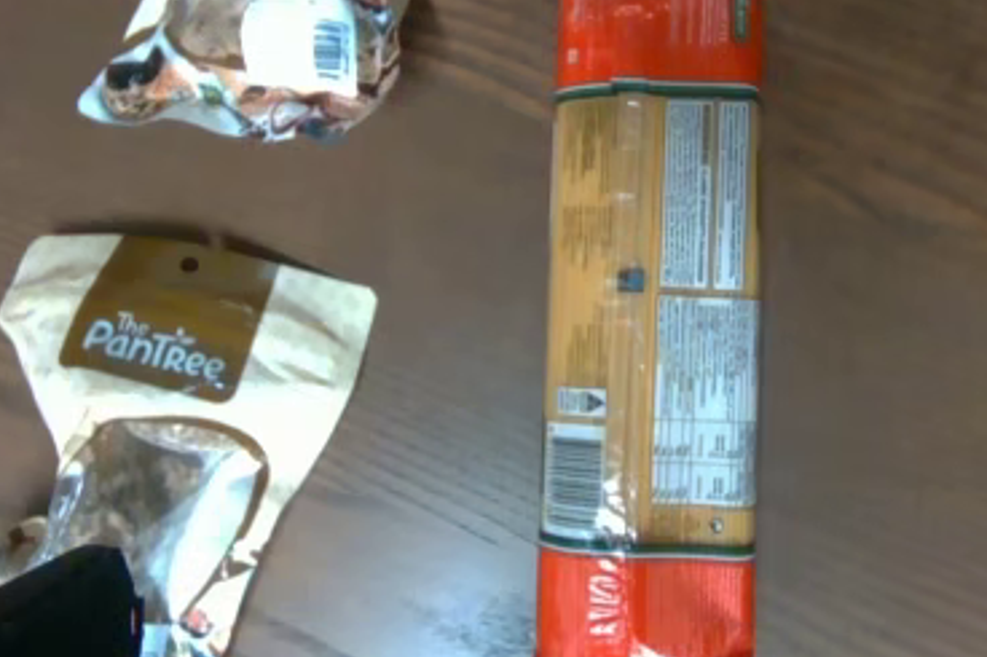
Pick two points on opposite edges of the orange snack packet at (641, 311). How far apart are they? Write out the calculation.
Physical span ≈ 8.1 cm
Edges: (551, 309), (757, 315)
Apparent span = sqrt((757 - 551)^2 + (315 - 309)^2) = 206 px
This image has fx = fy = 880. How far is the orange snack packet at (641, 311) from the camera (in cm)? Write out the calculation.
Depth = focal length * physical span / apparent span = 880 * 8.1 / 206 = 34.6 cm
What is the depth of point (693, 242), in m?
0.34
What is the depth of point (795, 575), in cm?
36.0
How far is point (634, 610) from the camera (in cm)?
33.0
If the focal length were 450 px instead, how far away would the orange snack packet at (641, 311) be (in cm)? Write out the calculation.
Depth = focal length * physical span / apparent span = 450 * 8.1 / 206 = 17.7 cm
